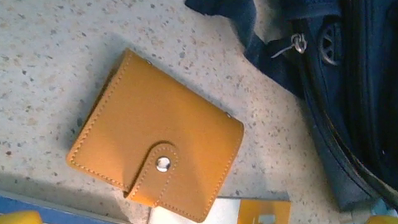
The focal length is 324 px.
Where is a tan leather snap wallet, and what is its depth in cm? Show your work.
Location: (155, 134)
Edge pixels: (127, 198), (190, 90)
Span in pixels = √((190 - 127)² + (198 - 90)²) = 125 px
Real span ≈ 7.9 cm
Distance = focal length × real span / span in pixels = 324 × 7.9 / 125 = 20.5 cm
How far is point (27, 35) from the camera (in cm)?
18.0
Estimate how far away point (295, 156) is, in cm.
29.5
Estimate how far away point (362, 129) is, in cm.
25.6
